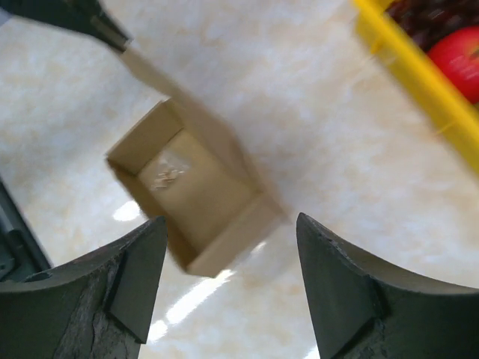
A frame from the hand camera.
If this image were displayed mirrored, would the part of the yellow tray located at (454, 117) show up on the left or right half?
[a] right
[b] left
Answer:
b
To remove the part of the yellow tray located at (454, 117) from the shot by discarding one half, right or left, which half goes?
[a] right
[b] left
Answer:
a
